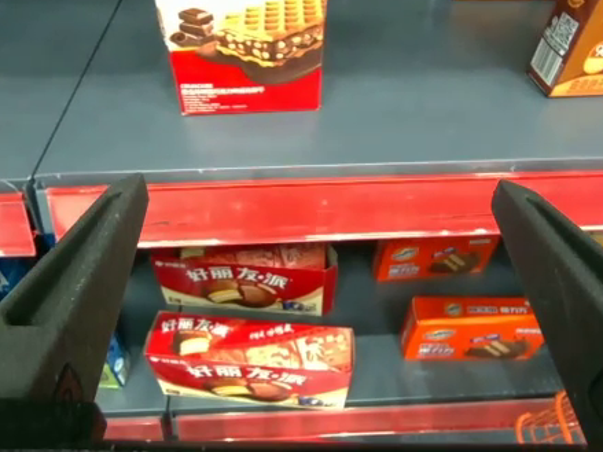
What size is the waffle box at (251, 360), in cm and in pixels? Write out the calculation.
Actual span ≈ 22.5 cm
Endpoints: (145, 351), (352, 370)
Span in the image = √((352 - 145)² + (370 - 351)²) = 208 px
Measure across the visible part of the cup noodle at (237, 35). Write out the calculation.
Actual span ≈ 9.1 cm
Endpoints: (164, 35), (323, 35)
Span in the image = 323 - 164 = 159 px
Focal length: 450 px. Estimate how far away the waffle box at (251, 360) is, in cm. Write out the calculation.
Depth = focal length · actual span / span in the image = 450 · 22.5 / 208 = 48.7 cm
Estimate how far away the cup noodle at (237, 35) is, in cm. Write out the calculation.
Depth = focal length · actual span / span in the image = 450 · 9.1 / 159 = 25.8 cm
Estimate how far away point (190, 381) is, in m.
0.519
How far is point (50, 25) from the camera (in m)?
0.381
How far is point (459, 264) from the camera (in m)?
0.656
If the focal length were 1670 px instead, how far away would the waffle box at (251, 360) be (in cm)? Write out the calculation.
Depth = focal length · actual span / span in the image = 1670 · 22.5 / 208 = 180.6 cm
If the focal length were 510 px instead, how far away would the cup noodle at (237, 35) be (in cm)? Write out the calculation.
Depth = focal length · actual span / span in the image = 510 · 9.1 / 159 = 29.2 cm
